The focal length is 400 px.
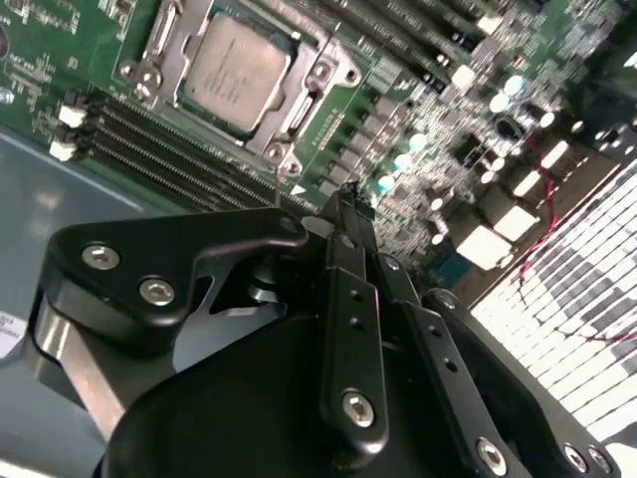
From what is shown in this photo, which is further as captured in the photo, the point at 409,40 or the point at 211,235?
the point at 409,40

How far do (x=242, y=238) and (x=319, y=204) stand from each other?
130mm

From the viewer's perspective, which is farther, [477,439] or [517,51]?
[517,51]

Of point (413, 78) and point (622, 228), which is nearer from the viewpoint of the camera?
point (413, 78)

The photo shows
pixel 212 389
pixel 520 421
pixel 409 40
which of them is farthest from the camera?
pixel 409 40

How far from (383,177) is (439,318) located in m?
0.12

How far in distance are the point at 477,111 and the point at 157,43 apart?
6.14 inches

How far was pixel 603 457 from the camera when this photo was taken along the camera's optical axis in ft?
0.26

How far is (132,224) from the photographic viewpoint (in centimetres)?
8.3

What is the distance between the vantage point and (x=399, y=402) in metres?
0.08

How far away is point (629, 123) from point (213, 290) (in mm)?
188

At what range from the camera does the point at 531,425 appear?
0.08 m

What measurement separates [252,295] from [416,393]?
4.9 centimetres

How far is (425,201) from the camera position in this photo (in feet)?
0.72

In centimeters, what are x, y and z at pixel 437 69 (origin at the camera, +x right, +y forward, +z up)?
(5.5, 17.8, 7.6)

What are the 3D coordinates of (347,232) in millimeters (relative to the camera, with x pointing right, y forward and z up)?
(10, 129, 1)

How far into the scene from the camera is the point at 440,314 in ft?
0.37

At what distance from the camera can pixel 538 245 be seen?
18.8cm

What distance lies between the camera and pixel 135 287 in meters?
0.07

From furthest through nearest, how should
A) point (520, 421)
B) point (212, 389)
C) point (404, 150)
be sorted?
point (404, 150), point (520, 421), point (212, 389)

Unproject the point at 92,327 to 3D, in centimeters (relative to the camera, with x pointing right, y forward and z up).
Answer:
(-4.0, 6.9, -1.6)

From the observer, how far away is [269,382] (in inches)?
2.73

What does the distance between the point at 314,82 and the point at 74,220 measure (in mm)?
150
